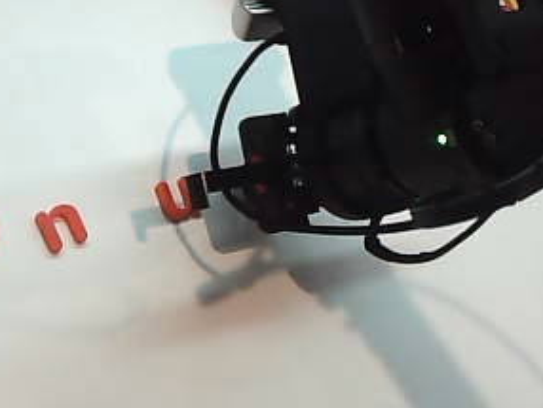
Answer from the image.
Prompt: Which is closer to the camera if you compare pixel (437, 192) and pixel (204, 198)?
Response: pixel (437, 192)

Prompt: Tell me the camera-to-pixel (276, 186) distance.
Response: 41.9 centimetres

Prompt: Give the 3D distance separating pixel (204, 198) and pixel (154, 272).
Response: 5.0 centimetres

